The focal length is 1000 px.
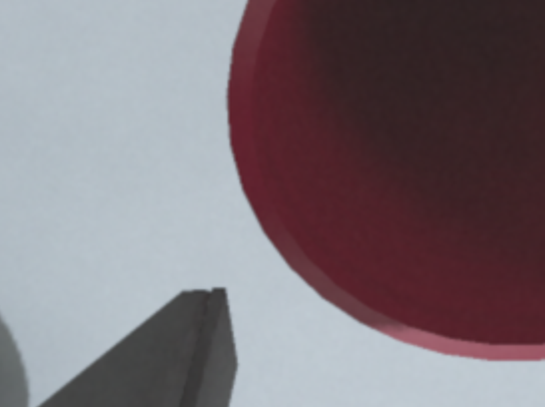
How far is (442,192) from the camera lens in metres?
0.170

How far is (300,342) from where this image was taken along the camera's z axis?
29.4 cm

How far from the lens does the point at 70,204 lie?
0.902 feet

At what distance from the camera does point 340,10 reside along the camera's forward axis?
0.187 meters

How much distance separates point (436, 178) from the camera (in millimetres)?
172

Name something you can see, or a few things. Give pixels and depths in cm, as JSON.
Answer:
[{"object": "cup", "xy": [536, 68], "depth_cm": 19.8}]
